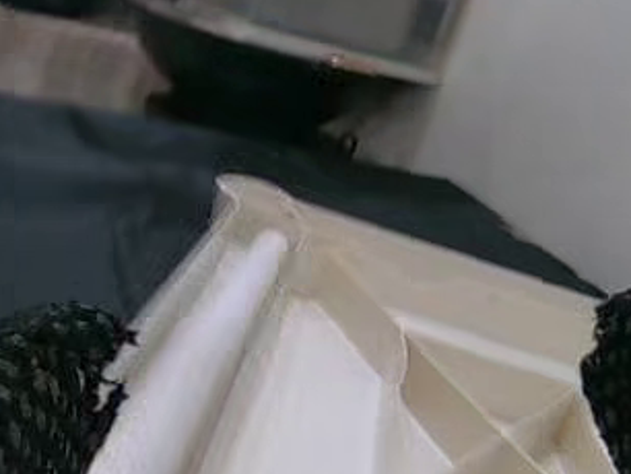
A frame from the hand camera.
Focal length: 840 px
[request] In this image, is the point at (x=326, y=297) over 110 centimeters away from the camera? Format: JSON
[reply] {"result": false}
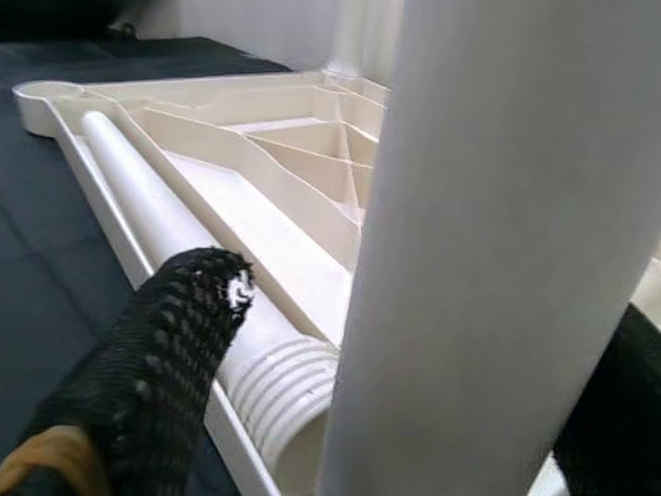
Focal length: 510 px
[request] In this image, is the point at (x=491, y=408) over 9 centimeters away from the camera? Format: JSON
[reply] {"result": false}
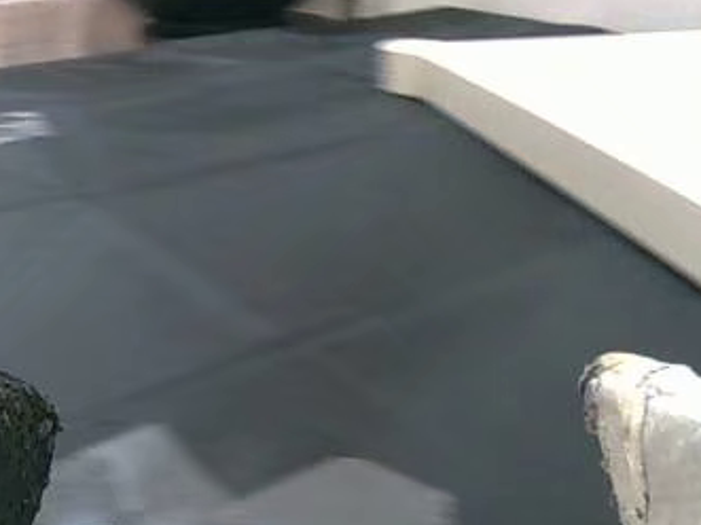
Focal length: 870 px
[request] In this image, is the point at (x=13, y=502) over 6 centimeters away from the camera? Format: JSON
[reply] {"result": true}
